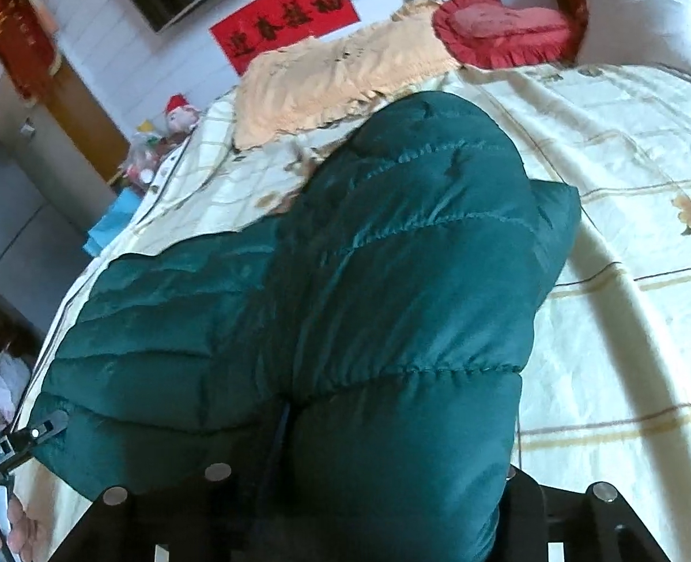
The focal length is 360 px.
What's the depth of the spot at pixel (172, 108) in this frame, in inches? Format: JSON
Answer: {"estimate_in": 45.3}
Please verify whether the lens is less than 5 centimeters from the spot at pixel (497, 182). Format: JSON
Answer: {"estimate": false}
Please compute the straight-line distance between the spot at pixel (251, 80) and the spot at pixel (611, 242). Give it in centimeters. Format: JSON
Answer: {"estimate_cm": 107.1}
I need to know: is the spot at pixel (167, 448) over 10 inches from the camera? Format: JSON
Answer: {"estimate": false}
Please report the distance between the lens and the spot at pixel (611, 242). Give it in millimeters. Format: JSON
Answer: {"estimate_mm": 197}
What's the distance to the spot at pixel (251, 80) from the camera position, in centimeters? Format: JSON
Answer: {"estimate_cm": 95.1}
